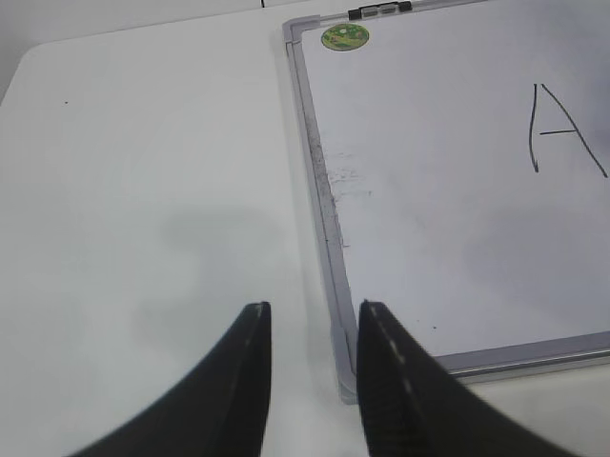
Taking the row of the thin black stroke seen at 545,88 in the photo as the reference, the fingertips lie below it.
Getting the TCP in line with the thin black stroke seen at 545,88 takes 230 millimeters right and 21 millimeters up.
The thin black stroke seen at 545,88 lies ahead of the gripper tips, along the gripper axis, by 375 millimeters.
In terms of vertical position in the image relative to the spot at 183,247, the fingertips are further down.
